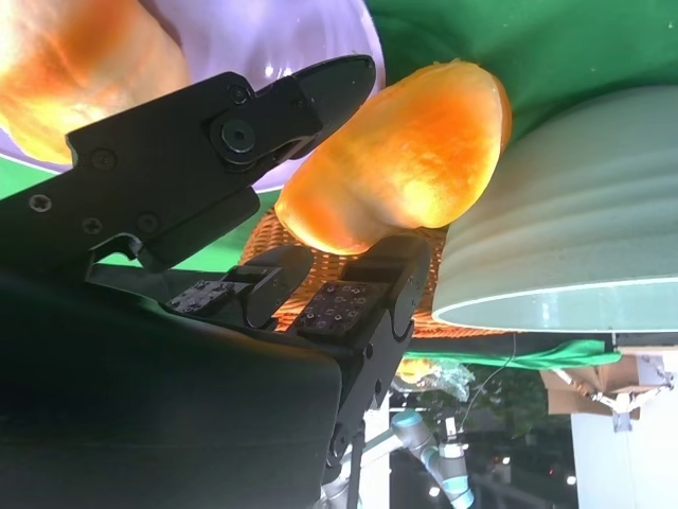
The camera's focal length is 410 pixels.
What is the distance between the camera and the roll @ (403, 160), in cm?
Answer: 12.4 cm.
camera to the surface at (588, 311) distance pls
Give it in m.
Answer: 0.279 m.
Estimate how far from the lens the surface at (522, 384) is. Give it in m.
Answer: 3.503 m.
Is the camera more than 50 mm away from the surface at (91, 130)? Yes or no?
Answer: Yes.
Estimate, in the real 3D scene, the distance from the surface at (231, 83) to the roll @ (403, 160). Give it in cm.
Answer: 6.1 cm.
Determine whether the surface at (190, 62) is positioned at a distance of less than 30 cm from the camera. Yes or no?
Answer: Yes.
